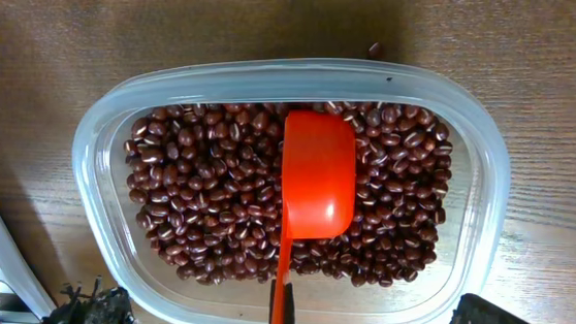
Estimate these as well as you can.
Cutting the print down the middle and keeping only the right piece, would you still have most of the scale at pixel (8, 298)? no
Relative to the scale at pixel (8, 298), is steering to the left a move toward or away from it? toward
